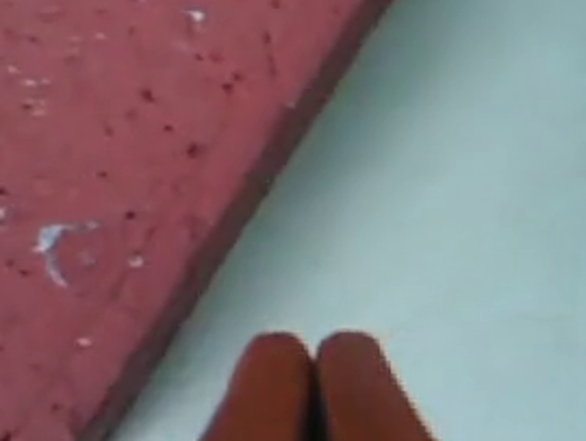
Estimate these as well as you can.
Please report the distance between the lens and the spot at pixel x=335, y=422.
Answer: 9.6 cm
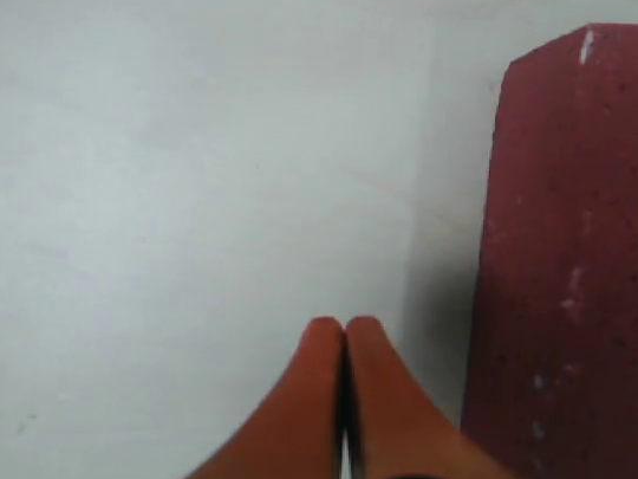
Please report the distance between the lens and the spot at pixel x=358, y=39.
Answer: 16.6 cm
